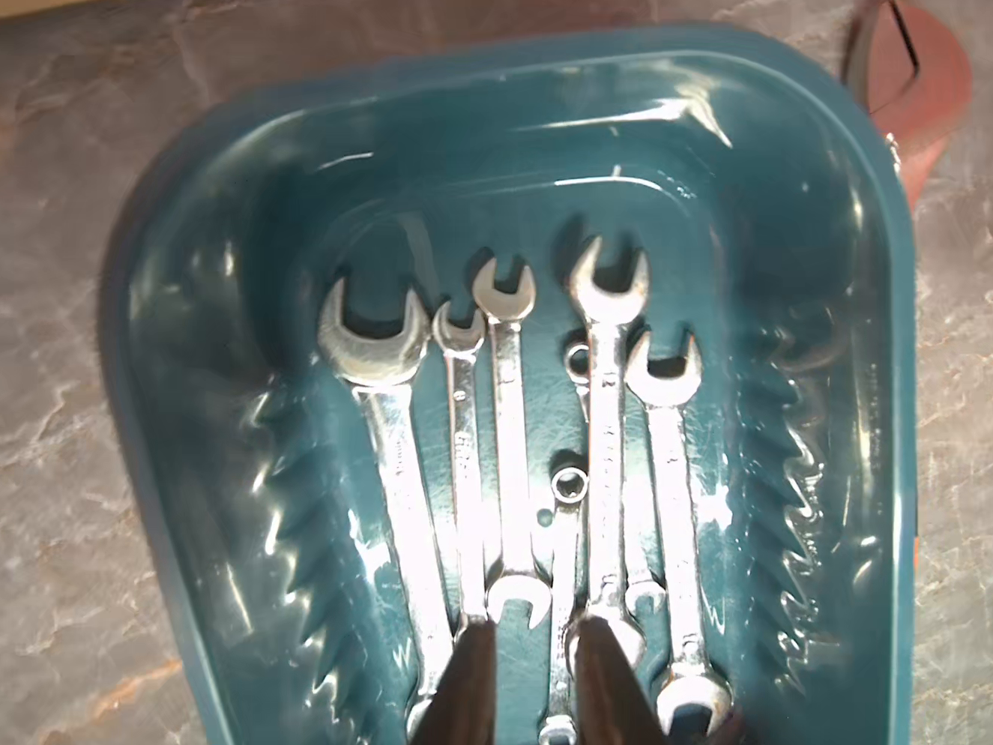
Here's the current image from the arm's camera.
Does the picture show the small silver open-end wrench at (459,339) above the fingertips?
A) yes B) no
A) yes
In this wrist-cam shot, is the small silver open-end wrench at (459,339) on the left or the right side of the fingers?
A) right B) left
B) left
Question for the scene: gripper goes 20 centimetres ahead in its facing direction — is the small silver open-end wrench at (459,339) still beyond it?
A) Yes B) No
B) No
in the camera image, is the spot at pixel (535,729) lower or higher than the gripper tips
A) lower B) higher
A) lower
